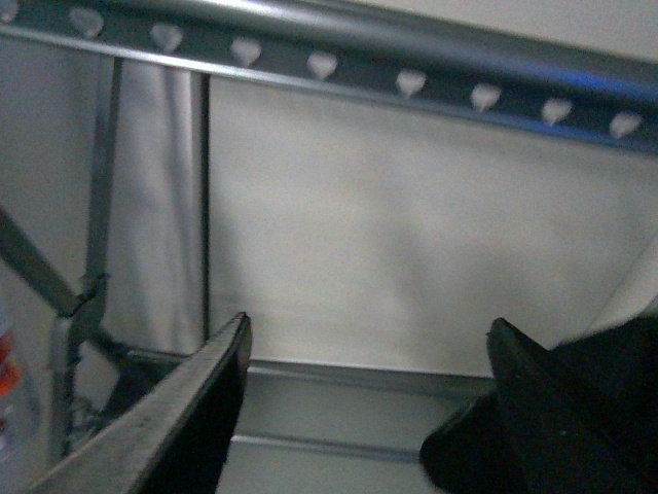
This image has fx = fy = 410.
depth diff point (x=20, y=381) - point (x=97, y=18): 26.9 cm.
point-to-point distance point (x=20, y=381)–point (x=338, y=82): 57.1 cm.
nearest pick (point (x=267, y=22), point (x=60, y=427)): Point (x=267, y=22).
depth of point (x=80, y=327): 79.8 cm.
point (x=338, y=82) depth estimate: 29.8 cm.
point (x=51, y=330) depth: 75.1 cm.
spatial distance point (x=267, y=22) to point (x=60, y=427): 88.0 cm.
